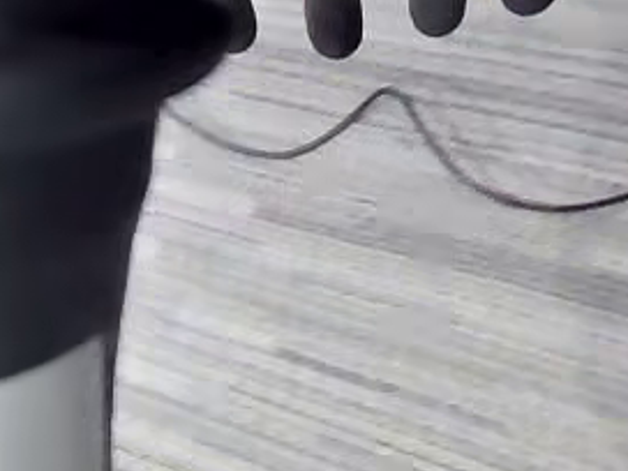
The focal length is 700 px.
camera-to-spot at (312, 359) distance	61.1 centimeters
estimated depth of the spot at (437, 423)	57.1 centimeters
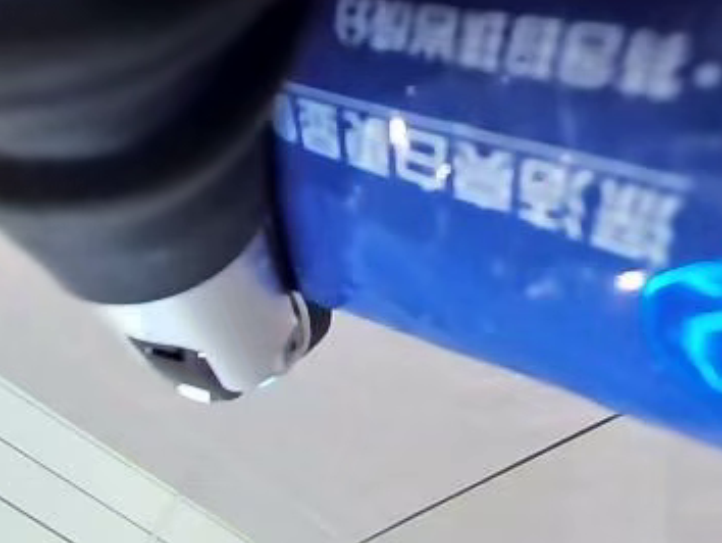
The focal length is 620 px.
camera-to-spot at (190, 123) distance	6.5 centimeters
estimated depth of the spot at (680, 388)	6.3 centimeters
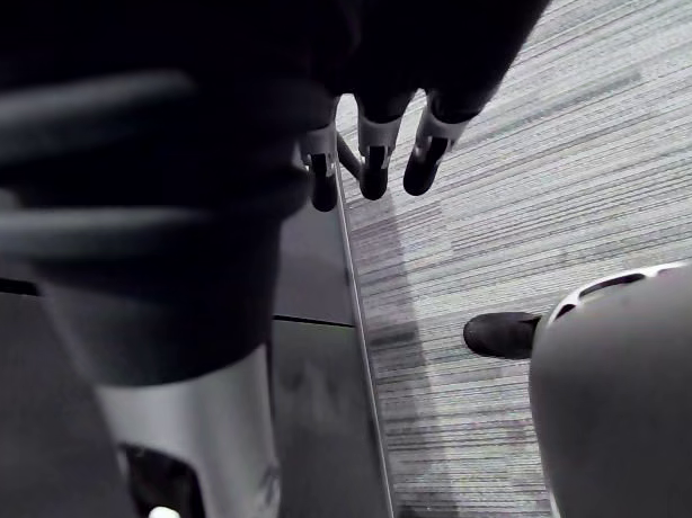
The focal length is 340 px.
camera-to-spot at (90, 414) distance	13.1 centimeters
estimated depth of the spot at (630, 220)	53.0 centimeters
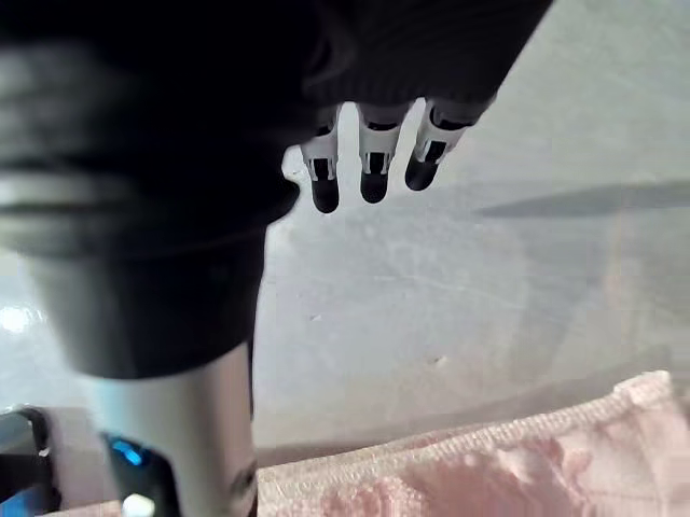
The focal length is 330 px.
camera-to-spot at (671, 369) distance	19.2 centimeters
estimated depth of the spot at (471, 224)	19.8 centimeters
